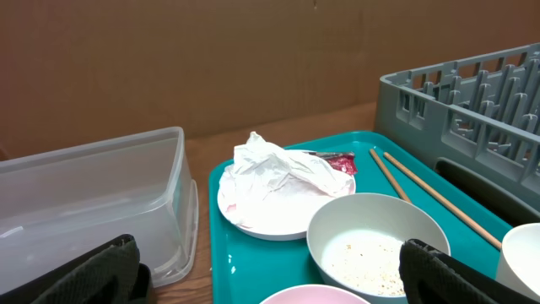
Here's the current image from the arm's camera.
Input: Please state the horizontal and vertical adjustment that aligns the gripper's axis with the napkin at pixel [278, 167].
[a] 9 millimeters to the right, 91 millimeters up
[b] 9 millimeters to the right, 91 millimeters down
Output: [b]
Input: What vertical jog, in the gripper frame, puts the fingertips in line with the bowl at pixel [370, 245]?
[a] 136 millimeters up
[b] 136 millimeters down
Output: [b]
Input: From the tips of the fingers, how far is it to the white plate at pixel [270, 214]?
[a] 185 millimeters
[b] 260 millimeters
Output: [b]
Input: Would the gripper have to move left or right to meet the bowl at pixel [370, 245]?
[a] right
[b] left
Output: [a]
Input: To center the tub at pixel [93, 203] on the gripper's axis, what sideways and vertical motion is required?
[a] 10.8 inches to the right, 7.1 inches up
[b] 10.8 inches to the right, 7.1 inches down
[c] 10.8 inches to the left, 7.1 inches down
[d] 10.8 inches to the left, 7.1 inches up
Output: [c]
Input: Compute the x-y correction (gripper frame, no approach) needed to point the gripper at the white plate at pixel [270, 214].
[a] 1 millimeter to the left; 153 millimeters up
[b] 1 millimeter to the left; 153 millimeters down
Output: [b]
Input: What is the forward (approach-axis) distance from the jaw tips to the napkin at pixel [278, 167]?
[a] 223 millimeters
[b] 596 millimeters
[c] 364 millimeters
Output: [a]
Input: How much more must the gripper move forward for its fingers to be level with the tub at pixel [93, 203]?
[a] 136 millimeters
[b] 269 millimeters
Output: [b]
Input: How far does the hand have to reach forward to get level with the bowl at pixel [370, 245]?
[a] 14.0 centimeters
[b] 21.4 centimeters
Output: [a]
